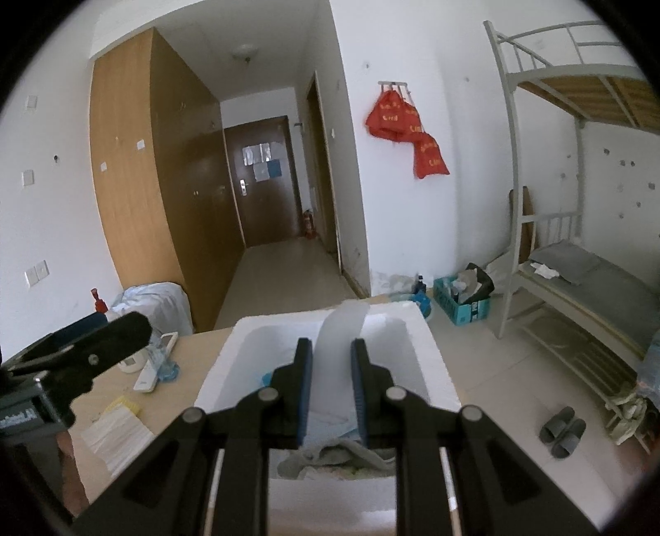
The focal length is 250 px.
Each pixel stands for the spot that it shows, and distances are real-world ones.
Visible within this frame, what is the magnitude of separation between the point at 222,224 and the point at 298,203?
1490mm

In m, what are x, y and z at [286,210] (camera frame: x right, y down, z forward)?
(-0.696, -1.114, 3.915)

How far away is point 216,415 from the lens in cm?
7.0

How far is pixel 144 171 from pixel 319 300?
171.3 centimetres

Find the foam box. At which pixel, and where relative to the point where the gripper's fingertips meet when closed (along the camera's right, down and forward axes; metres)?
(429, 359), offset (0.068, 0.019, 0.032)

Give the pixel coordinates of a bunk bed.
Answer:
(578, 268)

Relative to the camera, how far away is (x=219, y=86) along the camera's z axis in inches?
94.98

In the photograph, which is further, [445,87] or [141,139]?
[445,87]

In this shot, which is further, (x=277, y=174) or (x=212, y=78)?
(x=277, y=174)

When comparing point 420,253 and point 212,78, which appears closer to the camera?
point 420,253

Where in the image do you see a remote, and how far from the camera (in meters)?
(151, 377), 0.368 meters

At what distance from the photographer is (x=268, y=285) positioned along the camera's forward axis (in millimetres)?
2570

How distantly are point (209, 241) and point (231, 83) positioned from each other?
7.518 feet

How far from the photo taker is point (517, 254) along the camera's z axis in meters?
1.088

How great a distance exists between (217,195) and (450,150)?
8.333 feet

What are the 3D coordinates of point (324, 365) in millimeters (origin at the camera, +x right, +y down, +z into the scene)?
(-3, 43, 125)

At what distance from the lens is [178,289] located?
1489 millimetres

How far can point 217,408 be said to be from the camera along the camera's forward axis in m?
0.146

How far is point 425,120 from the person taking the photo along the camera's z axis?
1.332 m

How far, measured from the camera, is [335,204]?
2245 mm
